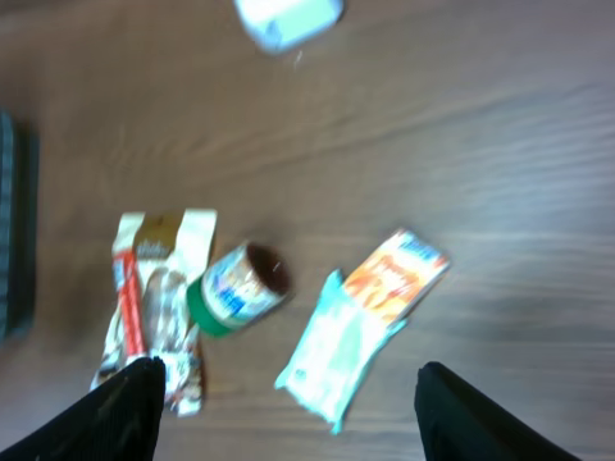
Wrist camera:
- Someone facing the camera is told to glance toward the green lid. With 12 o'clock straight ahead, should they glance nearer 3 o'clock or 9 o'clock? Answer in JSON.
- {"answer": "3 o'clock"}
- Which way should the wrist camera pan, left or right, to bring the green lid to the middle of the image? Answer in JSON.
- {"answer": "left"}
